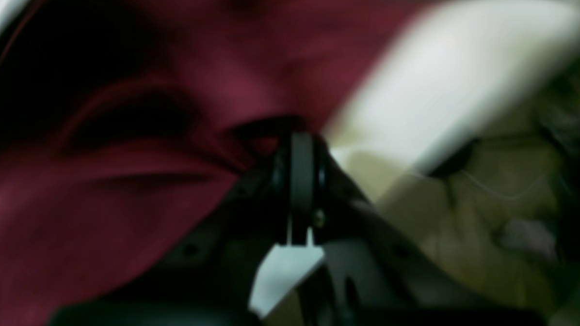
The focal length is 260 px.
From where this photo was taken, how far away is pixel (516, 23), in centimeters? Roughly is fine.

16 centimeters

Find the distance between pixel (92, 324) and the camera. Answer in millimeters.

39 millimeters

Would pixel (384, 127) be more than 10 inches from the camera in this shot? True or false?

false

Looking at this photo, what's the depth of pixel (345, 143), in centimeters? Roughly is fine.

16 centimeters

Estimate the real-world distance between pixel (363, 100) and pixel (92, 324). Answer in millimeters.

155 millimeters

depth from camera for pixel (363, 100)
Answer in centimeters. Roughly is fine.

16 centimeters

